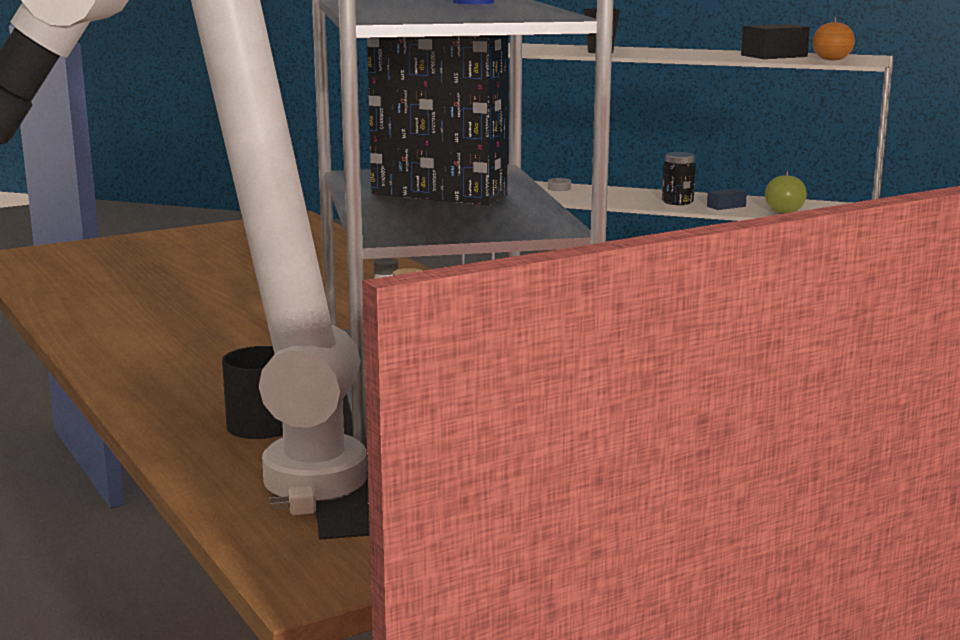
How far is the box at [439, 117] to the charger at [296, 501]? Use m. Round it. Number only.
0.5
From the camera's viewpoint, is pixel [676, 222] closer in than the charger at [296, 501]?
no
Tell me the distance from the camera to pixel [854, 109]. Use m. Round it. Number only.
4.5
Can you tell how far the box at [439, 117] is from the camera? Use m. Round it. Number only.
1.5
Estimate depth: pixel [766, 4]. Use m. Round it. Number only.
4.5
Estimate the camera's range to pixel [261, 108]. Use m. Round it. Number only.
1.2
Report the depth value at pixel [328, 493]. Use m. Round it. Number only.
1.3
In terms of distance to the camera, which is greater: pixel [388, 387] or pixel [778, 323]?
pixel [778, 323]
